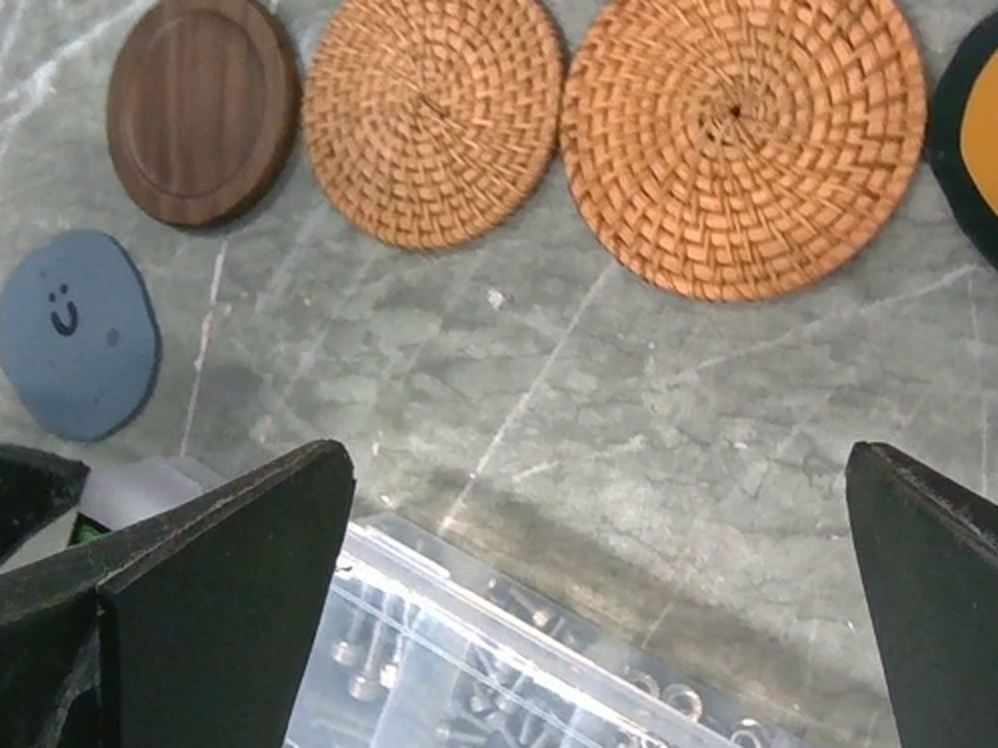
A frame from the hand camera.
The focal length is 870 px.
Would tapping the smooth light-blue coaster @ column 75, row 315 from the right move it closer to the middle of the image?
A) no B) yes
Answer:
A) no
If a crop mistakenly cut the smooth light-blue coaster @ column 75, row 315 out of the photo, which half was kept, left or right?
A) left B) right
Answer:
B) right
